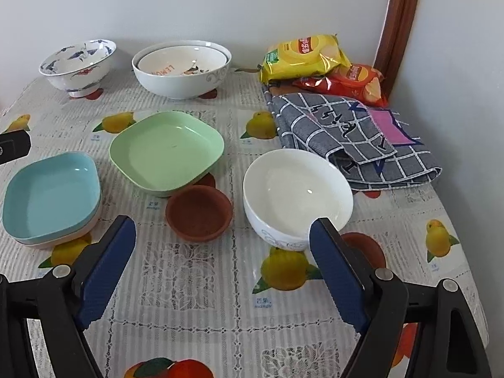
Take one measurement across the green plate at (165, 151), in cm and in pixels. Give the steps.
Actual span ≈ 14.0 cm
Edges: (128, 178), (206, 124)
Span in pixels = sqrt((206 - 128)^2 + (178 - 124)^2) = 95 px
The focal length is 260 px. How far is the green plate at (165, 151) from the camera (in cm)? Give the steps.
Distance = focal length * actual span / span in pixels = 260 * 14.0 / 95 = 38.3 cm
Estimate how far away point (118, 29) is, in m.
0.53
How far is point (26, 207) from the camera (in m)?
0.27
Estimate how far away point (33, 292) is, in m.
0.06
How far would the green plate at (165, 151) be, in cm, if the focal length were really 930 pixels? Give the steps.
Distance = focal length * actual span / span in pixels = 930 * 14.0 / 95 = 137.1 cm
